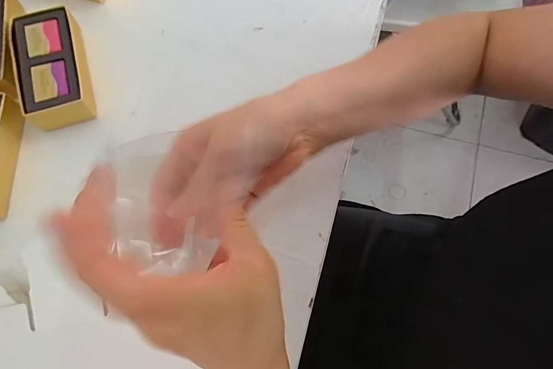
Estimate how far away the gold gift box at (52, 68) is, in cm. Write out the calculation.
Edges: (38, 11), (62, 128)
Physical span ~ 11.8 cm
Apparent span = sqrt((62 - 38)**2 + (128 - 11)**2) = 119 px
Focal length ~ 350 px
Depth = focal length * physical span / apparent span = 350 * 11.8 / 119 = 34.7 cm
